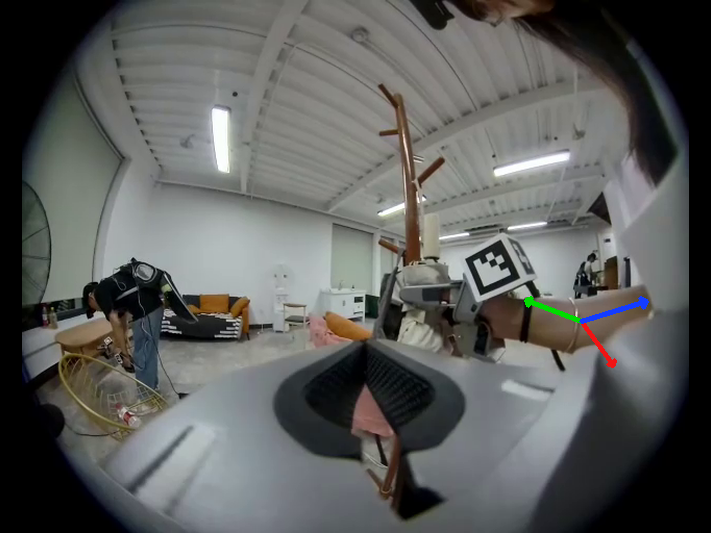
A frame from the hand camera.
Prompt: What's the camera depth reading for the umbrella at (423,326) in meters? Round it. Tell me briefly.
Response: 0.2 metres or so.

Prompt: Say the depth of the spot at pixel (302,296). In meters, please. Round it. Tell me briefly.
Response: Roughly 3.2 metres.

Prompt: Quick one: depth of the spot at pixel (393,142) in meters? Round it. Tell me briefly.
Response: Roughly 1.8 metres from the viewpoint.

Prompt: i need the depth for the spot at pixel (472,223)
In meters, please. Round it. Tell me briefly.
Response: It's roughly 3.8 metres from the lens.

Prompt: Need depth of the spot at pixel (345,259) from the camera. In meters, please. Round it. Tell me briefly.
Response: Its depth is about 4.1 metres.

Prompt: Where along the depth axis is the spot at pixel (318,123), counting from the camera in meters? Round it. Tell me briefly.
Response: About 1.5 metres.

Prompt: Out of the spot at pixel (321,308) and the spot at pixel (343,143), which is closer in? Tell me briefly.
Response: The spot at pixel (343,143) is closest.

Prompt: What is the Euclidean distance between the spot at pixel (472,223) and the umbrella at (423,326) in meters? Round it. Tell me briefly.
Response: ~5.0 metres

